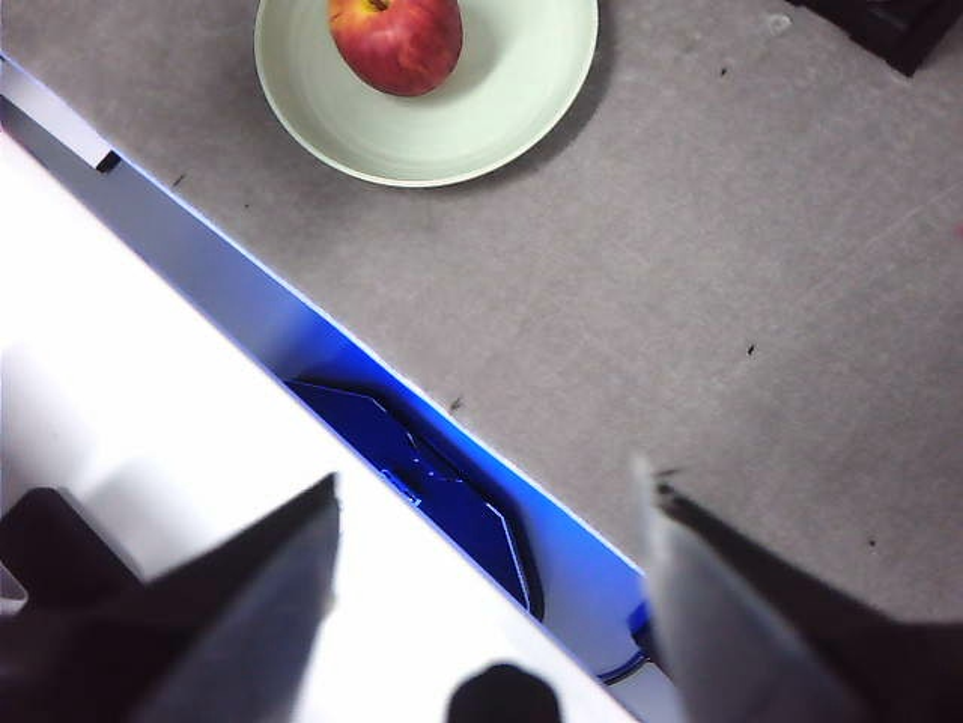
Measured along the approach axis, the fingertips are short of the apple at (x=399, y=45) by 269 mm.
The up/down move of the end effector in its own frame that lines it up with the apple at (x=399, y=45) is 96 mm up.
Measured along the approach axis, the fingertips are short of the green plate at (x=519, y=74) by 320 mm.
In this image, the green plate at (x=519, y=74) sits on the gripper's right.
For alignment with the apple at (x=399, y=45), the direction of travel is left.
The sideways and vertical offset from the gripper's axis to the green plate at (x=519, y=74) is 16 mm right and 84 mm up.
